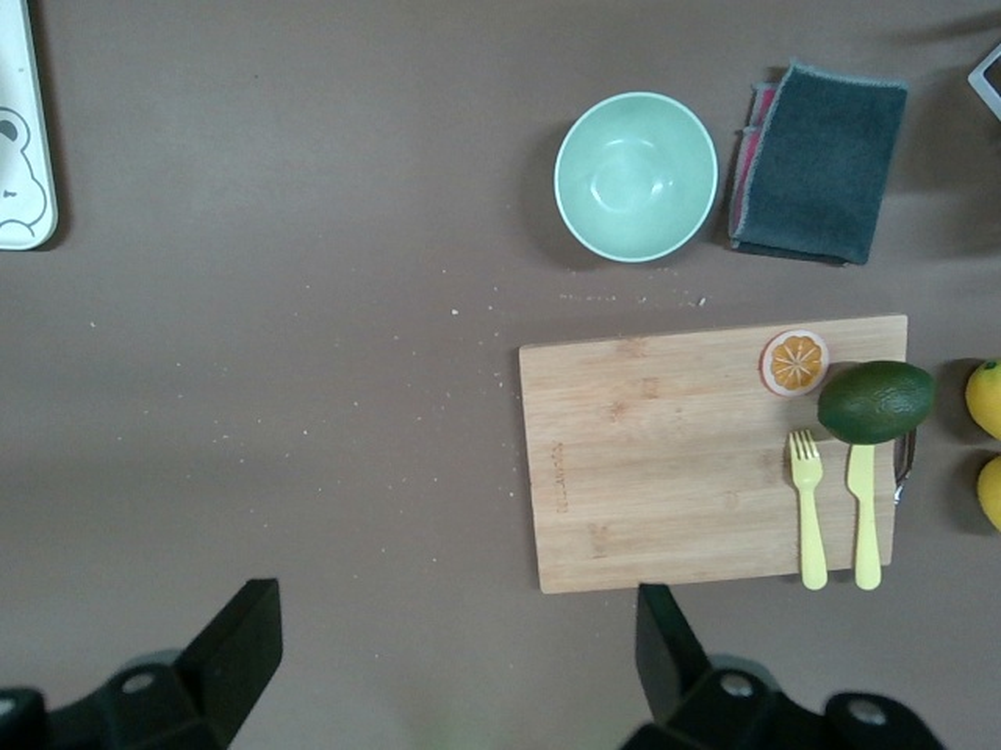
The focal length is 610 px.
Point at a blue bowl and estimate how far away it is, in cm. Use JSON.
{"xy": [634, 180], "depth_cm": 48.2}
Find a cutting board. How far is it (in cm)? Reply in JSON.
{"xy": [654, 433], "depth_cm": 53.0}
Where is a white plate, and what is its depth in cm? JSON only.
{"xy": [25, 167], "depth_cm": 49.5}
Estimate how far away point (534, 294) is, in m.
0.517
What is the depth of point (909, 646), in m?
0.591
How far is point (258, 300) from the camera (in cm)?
52.2
